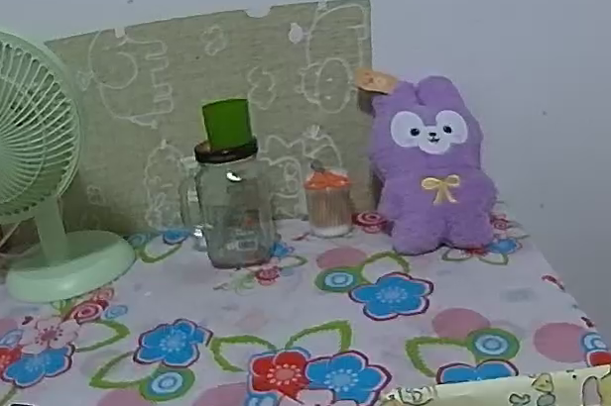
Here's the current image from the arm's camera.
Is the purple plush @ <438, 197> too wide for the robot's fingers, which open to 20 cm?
nope
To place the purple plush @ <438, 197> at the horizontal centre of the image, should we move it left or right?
left
